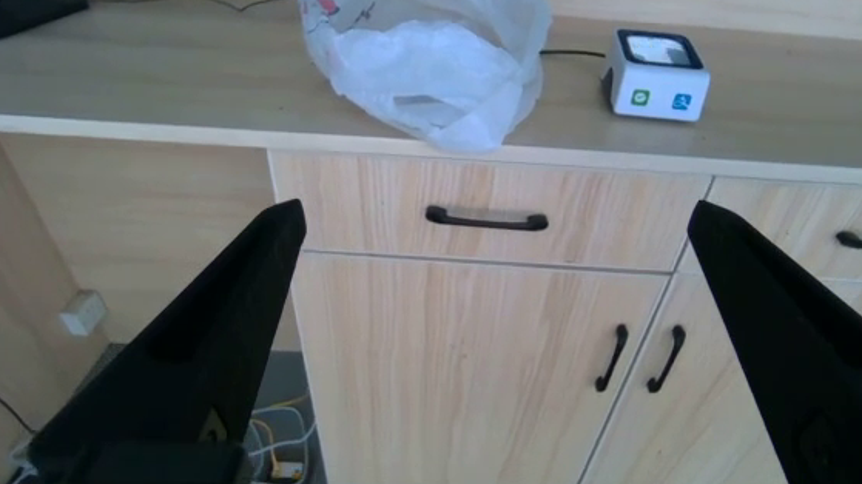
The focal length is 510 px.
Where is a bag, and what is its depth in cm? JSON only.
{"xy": [424, 74], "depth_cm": 44.2}
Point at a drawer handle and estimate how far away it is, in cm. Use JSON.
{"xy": [534, 224], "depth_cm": 54.2}
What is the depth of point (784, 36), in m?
0.888
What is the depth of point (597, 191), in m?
0.530
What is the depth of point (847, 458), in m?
0.078
